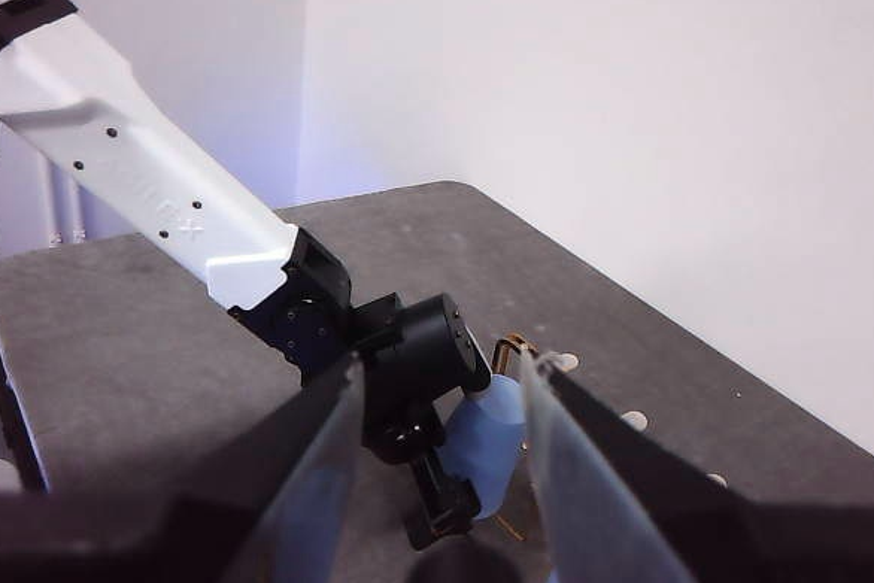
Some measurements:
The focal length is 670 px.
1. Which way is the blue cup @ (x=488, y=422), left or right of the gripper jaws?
The answer is right.
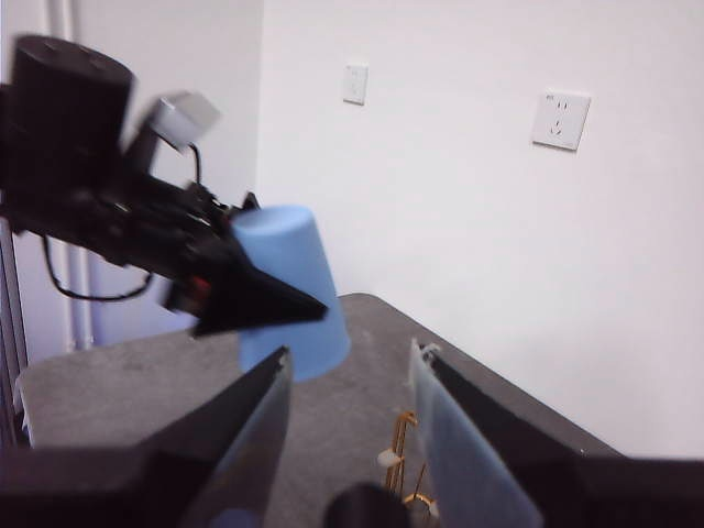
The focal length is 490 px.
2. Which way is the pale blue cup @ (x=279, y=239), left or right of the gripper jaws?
The answer is left.
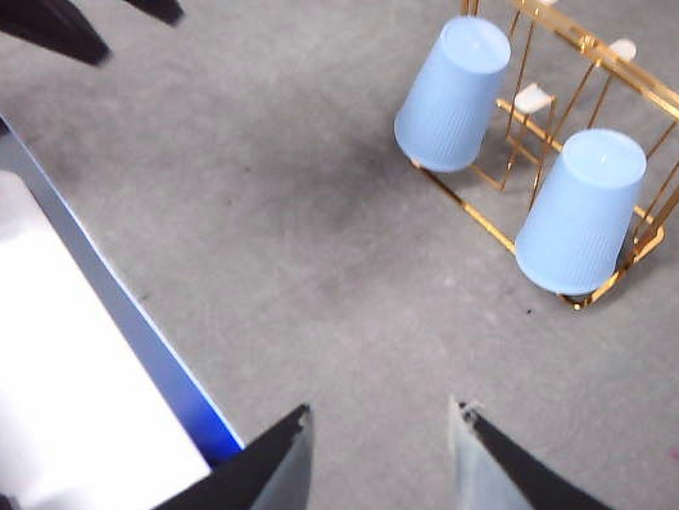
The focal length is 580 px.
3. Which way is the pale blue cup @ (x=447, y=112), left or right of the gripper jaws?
The answer is right.
